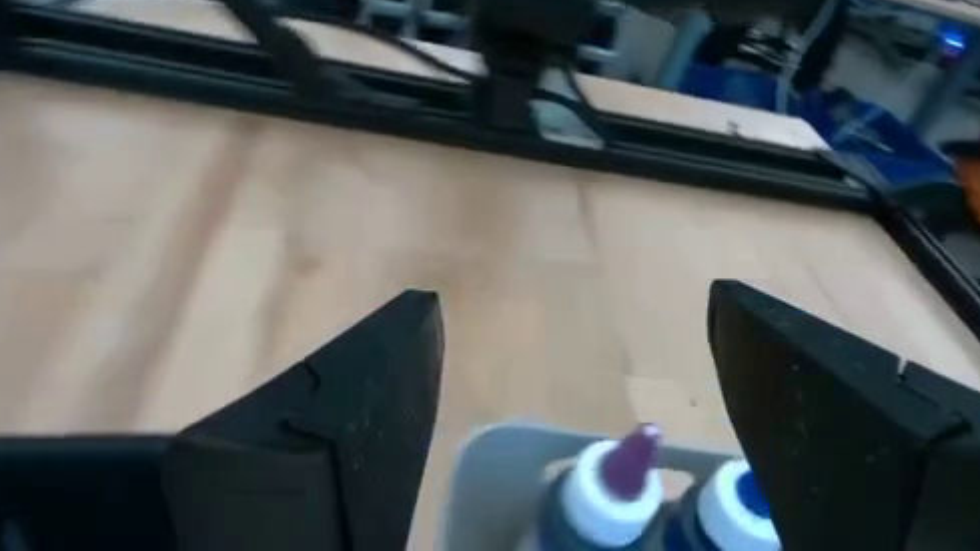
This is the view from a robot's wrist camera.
wrist view, how much up or down to line the jaws with the white cap at pixel [734, 511] in mm?
107 millimetres down
How far is the purple-tipped bottle from my fingertips in mm?
110 millimetres
Relative to the gripper, how far over to the left or right is the white cap at pixel [734, 511] in mm?
57 millimetres to the right
Along the gripper's pointing direction, how far is the fingertip plane from the white cap at pixel [734, 511] in mm?
58 millimetres
